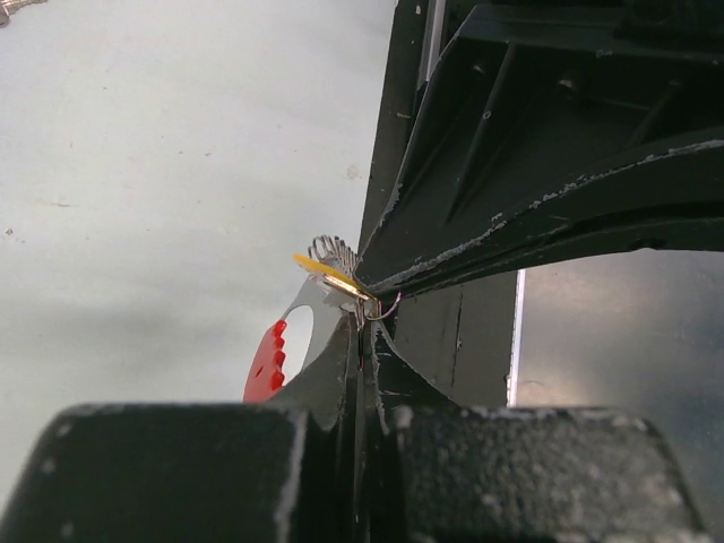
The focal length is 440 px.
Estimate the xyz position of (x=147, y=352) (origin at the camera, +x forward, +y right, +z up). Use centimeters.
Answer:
(31.7, -15.7, -5.6)

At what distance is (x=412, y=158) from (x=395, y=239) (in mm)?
24

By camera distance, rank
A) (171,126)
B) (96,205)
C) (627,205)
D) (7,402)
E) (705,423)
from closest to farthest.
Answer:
(627,205)
(7,402)
(96,205)
(171,126)
(705,423)

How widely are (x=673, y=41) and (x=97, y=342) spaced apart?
34.6cm

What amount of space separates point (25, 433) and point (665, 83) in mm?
373

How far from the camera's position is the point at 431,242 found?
4.80 inches

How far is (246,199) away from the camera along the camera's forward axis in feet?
1.17

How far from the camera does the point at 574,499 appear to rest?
0.100 feet

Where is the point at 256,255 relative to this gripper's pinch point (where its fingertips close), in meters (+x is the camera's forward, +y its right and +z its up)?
(0.203, -0.086, 0.033)

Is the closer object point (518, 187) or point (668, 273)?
point (518, 187)

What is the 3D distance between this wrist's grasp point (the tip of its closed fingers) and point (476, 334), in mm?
272

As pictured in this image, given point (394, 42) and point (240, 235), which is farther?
point (394, 42)

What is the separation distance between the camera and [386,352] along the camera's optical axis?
111 millimetres

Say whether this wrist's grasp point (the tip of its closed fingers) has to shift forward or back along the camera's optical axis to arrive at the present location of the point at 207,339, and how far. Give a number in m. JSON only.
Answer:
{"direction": "forward", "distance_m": 0.182}

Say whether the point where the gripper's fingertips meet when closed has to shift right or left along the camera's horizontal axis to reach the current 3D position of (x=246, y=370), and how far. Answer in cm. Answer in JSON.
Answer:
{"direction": "left", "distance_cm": 8.9}

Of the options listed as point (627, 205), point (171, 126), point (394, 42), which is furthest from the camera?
point (394, 42)

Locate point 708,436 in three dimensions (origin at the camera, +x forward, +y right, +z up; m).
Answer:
(0.474, 0.371, -0.174)

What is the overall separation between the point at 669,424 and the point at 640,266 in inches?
6.64

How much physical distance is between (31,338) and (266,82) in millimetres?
265

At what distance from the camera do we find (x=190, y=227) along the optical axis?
34.0 cm

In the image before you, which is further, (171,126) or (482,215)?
(171,126)

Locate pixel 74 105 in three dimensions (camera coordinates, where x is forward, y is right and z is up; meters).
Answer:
(0.327, -0.218, 0.126)

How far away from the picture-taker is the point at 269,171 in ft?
1.20

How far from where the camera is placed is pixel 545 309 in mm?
429

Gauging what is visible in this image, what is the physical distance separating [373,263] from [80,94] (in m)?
0.32

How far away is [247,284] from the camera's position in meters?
0.35

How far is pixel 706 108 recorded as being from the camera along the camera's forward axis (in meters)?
0.08
